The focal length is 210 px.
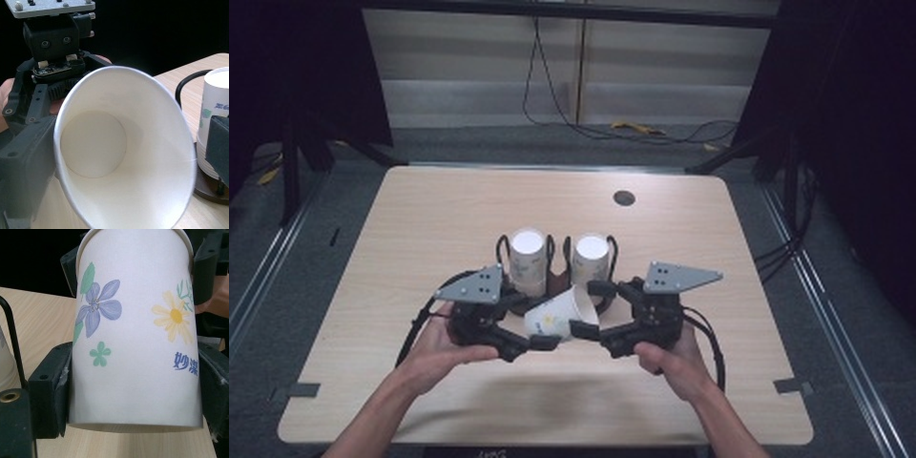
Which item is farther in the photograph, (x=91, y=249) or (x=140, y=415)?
(x=91, y=249)

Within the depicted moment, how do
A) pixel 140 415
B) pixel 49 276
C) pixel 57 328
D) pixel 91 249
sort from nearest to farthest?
1. pixel 140 415
2. pixel 91 249
3. pixel 57 328
4. pixel 49 276

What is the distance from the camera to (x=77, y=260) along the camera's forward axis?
0.092 metres

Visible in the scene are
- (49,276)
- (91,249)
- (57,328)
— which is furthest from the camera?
(49,276)

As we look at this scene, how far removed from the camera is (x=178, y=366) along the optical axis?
67 millimetres

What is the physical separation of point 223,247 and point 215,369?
0.081 meters

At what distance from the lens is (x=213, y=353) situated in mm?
82

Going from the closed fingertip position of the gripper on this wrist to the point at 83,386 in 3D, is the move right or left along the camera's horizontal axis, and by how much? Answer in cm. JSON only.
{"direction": "left", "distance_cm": 1.8}

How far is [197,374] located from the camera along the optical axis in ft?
0.245

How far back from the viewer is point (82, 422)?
0.216 ft

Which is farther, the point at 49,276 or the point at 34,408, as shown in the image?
the point at 49,276

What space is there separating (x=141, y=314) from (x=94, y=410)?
0.034 m

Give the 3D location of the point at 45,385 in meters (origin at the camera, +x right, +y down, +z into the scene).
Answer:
(-0.021, 0.013, 0.063)

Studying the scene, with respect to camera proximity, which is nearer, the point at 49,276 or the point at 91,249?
the point at 91,249

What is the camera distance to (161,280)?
72mm

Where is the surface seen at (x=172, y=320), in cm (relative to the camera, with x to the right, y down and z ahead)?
(1.9, -0.8, 7.0)

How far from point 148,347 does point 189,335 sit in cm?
1.8

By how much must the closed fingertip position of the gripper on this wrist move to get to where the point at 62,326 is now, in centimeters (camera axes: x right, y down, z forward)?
(-11.0, -4.0, 29.3)

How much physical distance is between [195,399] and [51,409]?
4.7 centimetres

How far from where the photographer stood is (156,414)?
61 millimetres

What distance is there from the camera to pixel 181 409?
0.212 ft

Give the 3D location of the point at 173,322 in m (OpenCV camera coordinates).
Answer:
(0.020, -0.007, 0.070)

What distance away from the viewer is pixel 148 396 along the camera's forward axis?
0.203 ft

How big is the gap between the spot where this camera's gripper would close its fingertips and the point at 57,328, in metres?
0.309

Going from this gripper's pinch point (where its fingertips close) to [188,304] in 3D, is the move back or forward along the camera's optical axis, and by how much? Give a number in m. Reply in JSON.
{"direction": "back", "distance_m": 0.037}

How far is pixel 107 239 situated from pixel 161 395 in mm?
59
